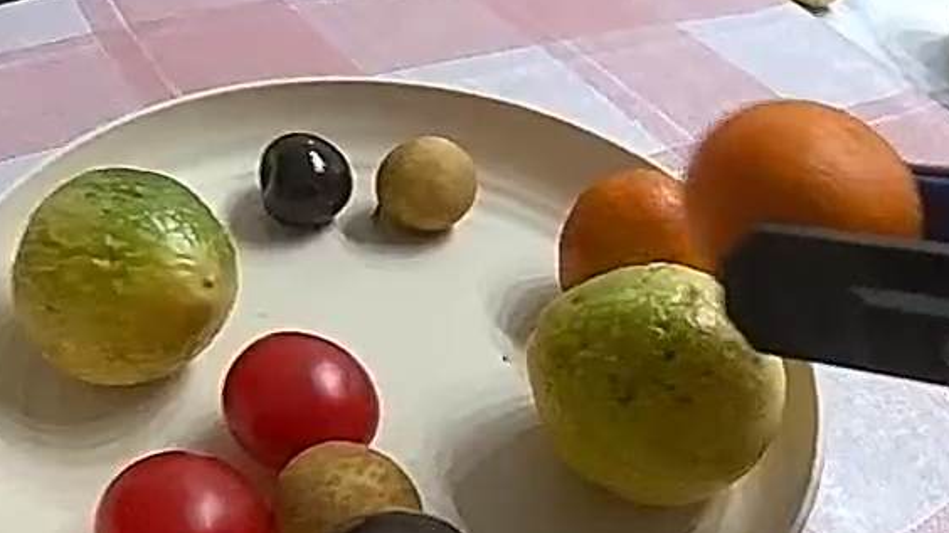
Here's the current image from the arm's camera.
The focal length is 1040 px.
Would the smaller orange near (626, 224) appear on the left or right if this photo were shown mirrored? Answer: left
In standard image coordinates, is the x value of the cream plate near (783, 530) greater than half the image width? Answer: yes
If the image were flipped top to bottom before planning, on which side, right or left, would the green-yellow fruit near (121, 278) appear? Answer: left
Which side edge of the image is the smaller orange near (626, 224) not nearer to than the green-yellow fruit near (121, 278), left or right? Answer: left
